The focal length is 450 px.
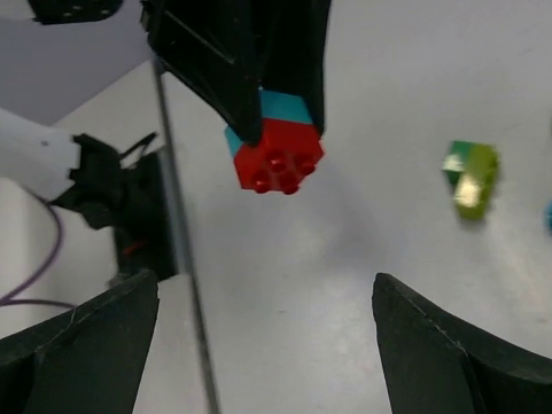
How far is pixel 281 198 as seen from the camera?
0.535 meters

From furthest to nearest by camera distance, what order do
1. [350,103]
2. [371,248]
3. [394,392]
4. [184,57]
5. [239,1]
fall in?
1. [350,103]
2. [371,248]
3. [184,57]
4. [239,1]
5. [394,392]

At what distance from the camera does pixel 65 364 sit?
86mm

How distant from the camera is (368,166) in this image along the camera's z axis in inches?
19.59

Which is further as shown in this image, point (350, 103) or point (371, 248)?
point (350, 103)

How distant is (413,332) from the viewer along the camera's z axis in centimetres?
10.2

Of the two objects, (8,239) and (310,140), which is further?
(8,239)

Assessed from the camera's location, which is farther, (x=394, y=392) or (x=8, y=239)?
(x=8, y=239)

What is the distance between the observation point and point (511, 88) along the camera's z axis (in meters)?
0.457

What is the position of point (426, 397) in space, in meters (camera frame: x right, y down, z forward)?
(0.032, 0.040, 0.092)

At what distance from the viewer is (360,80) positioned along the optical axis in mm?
551

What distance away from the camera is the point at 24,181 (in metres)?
0.463

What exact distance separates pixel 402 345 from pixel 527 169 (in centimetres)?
37.5

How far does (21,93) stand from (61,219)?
8.98 inches

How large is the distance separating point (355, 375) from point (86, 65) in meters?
0.642

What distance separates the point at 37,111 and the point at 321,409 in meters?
0.699

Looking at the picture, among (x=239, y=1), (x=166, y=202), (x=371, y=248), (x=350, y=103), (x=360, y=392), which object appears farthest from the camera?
(x=166, y=202)

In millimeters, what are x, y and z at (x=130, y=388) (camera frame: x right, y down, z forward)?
(-40, 50, 122)

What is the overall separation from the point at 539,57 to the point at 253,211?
346mm

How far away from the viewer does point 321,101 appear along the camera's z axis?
0.234 meters

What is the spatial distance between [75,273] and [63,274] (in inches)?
1.03

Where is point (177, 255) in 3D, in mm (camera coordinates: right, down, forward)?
(-124, 61, 564)

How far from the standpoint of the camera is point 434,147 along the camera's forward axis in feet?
1.544
